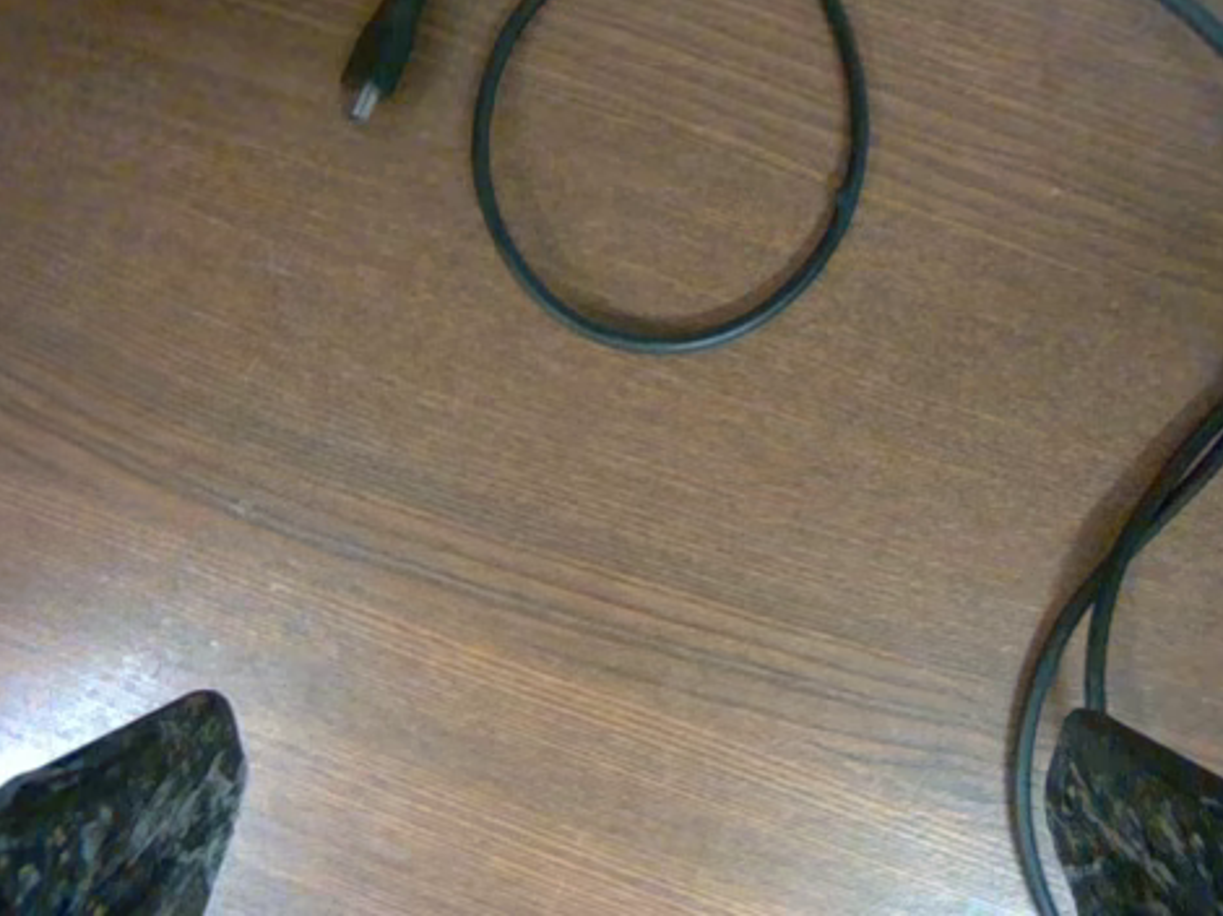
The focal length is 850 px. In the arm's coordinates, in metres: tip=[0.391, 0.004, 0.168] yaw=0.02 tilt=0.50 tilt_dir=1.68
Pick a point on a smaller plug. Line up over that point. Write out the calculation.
Smaller plug: at (381, 55)
Where the gripper would land: (687, 575)
Error right in the picture ≈ -0.097 m
Error up in the picture ≈ 0.162 m
Picture right, in the arm's axes = (cos(yaw), sin(yaw)) = (cos(0.02), sin(0.02)) = (1.000, 0.020)
Picture up, in the arm's axes = (-sin(yaw), cos(yaw)) = (-0.020, 1.000)
Move = error right × picture right + error up × picture up = -0.097 × (1.000, 0.020) + 0.162 × (-0.020, 1.000) = (-0.100, 0.160) m
New position = tip + move = (0.391, 0.004) + (-0.100, 0.160) = (0.291, 0.164) m
Length of the move = √((-0.100)² + 0.160²) = 0.189 m
Lined up before the move (within 0.02 m)? 0.189 ≥ 0.02, so no
